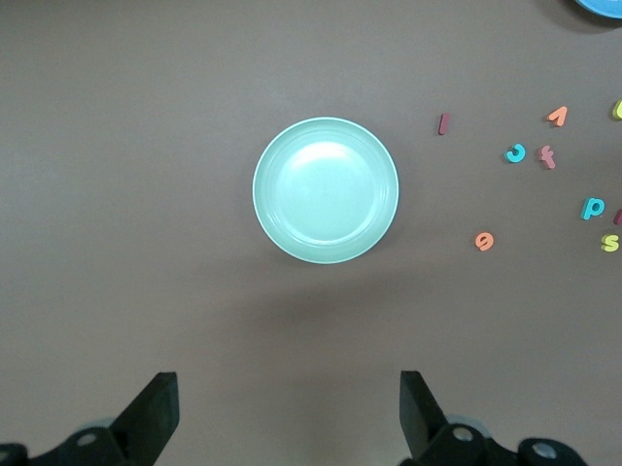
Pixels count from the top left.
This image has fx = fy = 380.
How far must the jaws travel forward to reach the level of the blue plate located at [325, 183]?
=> 14.6 inches in the pointing direction.
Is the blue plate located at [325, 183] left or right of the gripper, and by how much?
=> My estimate is 1.0 inches to the right.
